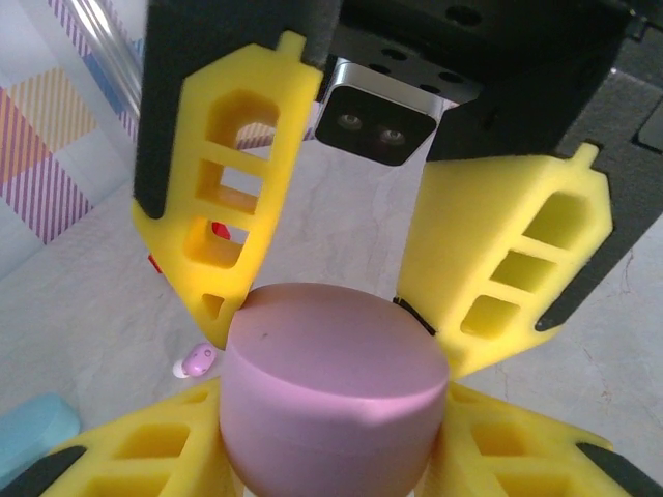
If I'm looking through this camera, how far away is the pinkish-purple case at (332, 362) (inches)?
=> 2.4
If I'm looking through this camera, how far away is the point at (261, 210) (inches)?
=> 2.7
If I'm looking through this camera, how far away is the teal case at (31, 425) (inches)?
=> 8.9
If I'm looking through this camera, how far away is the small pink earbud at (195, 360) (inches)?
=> 9.7
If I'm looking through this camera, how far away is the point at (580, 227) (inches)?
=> 2.9
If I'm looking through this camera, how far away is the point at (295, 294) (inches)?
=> 3.4
